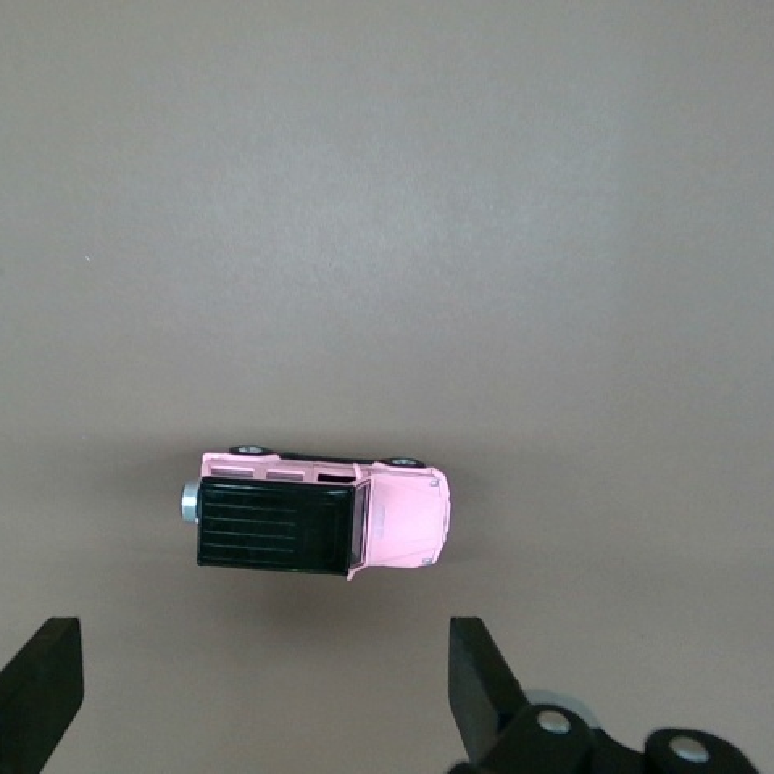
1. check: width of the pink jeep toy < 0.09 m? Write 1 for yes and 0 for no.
1
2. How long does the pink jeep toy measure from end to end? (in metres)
0.132 m
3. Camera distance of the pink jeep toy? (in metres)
0.286 m
